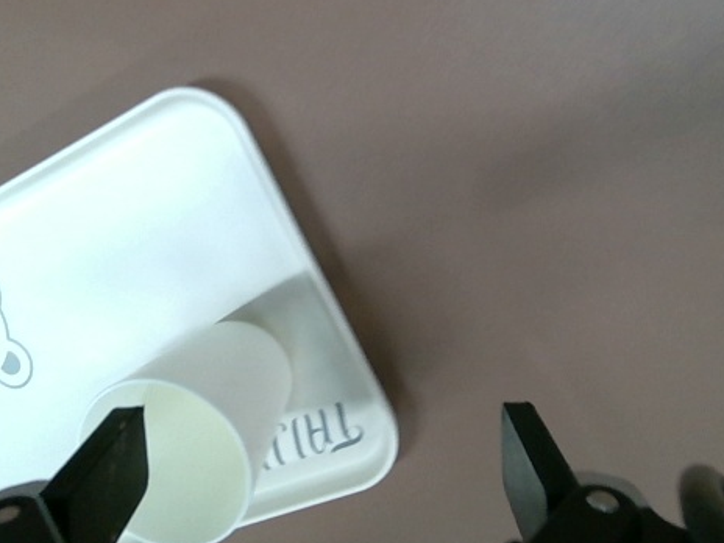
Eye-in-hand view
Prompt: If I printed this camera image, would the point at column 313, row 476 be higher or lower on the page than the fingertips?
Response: lower

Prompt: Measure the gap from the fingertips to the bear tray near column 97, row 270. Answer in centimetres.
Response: ~19.9 centimeters

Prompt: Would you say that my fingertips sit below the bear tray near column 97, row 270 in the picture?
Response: yes

